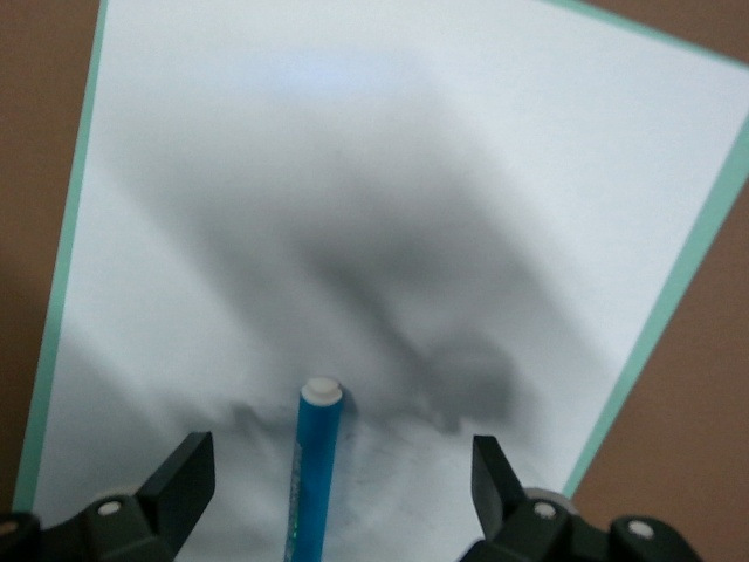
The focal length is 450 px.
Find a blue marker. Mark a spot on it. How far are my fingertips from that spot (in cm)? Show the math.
Where the fingertips would meet: at (347, 447), depth ≈ 16.4 cm
Blue marker: at (321, 401), depth ≈ 16.7 cm
Ahead = object depth - fingertip depth = 16.7 - 16.4 = 0.3 cm
Right of the fingertips ≈ -1.0 cm
Down from the fingertips ≈ -1.6 cm
Straight-line distance = √(ahead² + right² + down²) = √(0.3² + (-1.0)² + (-1.6)²) = 1.9 cm
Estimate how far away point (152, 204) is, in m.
0.163
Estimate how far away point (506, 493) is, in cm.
11.6
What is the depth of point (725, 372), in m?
0.169
